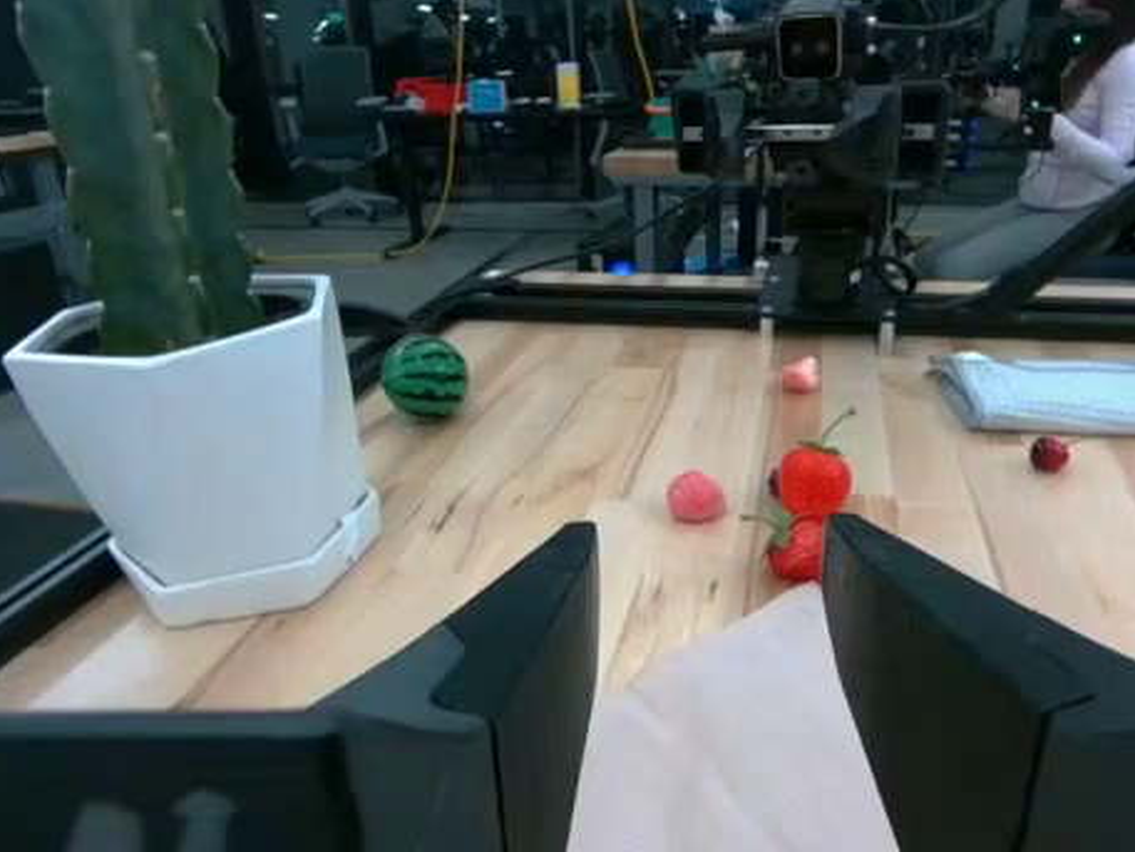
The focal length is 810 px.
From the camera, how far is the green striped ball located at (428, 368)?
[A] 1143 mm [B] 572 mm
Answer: [B]
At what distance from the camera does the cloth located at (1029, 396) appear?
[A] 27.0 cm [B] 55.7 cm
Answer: [B]
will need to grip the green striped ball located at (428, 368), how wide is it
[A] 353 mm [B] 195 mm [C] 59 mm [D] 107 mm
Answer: [C]
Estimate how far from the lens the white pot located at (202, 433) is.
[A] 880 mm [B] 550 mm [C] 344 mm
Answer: [C]
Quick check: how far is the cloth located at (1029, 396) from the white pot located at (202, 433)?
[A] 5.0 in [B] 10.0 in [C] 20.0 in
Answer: [C]
